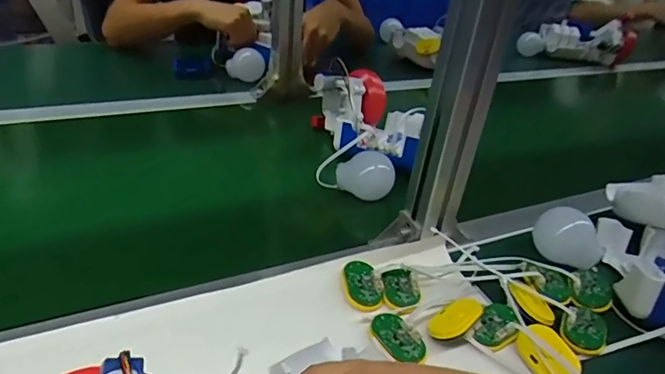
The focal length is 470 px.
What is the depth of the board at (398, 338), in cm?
39.1
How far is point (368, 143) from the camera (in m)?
0.593
